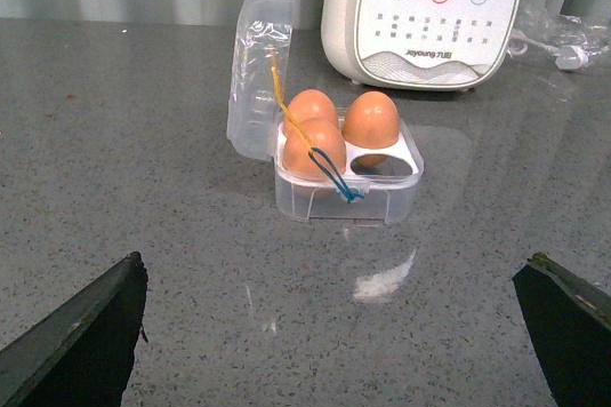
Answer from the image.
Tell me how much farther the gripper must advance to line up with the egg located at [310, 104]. 22.9 centimetres
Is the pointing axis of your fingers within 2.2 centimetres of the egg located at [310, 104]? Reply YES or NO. NO
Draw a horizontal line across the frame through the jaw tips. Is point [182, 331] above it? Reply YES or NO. NO
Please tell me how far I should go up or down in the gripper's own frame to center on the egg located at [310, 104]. 5.1 centimetres down
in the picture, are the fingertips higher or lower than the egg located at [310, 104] lower
